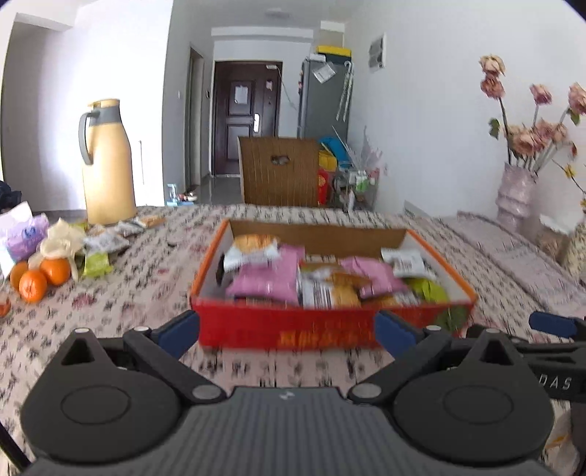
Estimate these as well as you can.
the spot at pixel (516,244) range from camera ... 56.2 centimeters
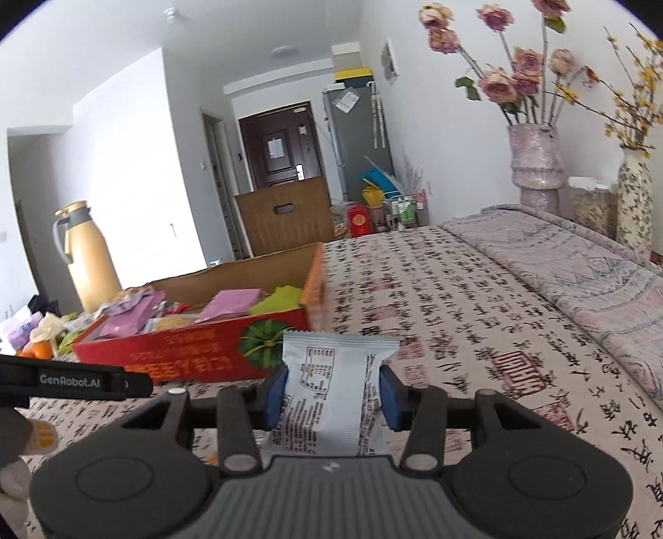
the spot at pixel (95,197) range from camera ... 243.3 centimeters
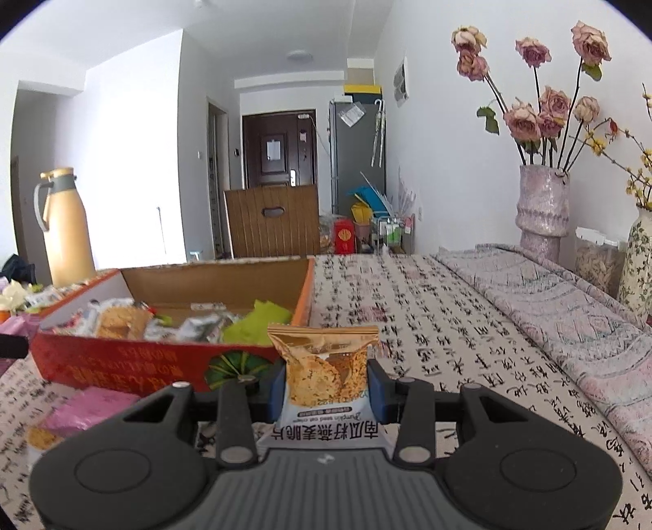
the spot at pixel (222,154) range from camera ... 359.5 centimeters
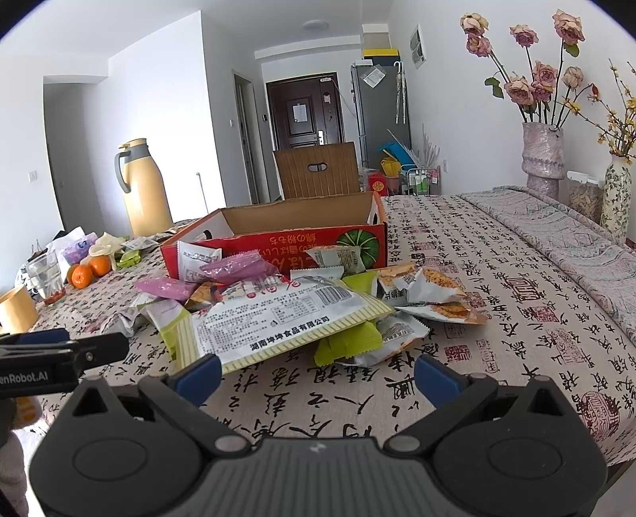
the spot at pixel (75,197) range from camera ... 283.0 centimeters
